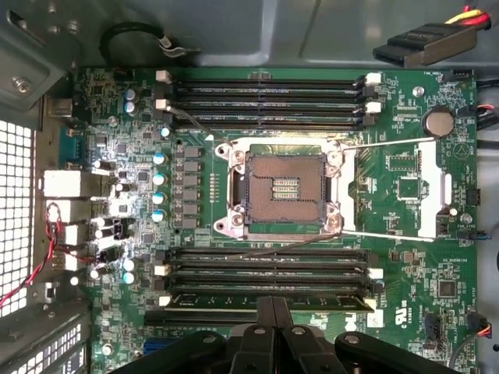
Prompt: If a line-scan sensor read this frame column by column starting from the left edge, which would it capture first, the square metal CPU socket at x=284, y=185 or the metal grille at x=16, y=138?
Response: the metal grille

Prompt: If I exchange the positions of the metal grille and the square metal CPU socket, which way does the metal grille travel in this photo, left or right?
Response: right

